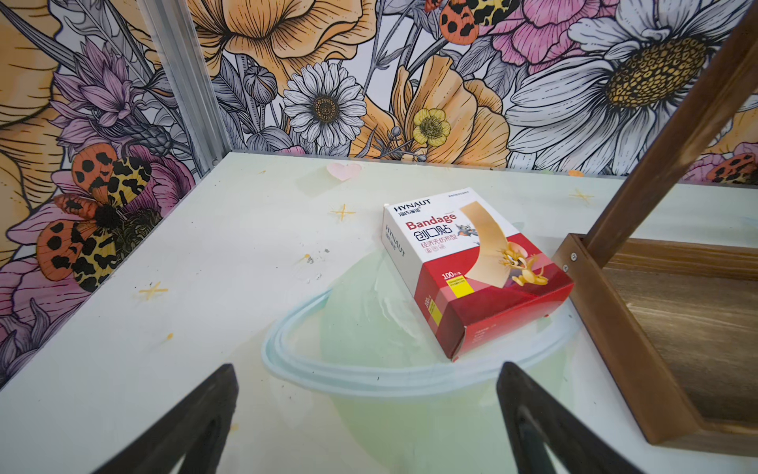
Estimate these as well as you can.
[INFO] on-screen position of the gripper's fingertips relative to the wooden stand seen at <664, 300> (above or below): Below
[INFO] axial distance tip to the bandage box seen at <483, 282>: 9.9 centimetres
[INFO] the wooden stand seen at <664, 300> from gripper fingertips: 30.5 centimetres
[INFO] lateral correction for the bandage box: Right
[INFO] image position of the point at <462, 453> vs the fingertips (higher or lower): Lower
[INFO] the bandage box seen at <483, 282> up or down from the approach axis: Down
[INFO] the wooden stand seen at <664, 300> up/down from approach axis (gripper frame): 7.5 centimetres down
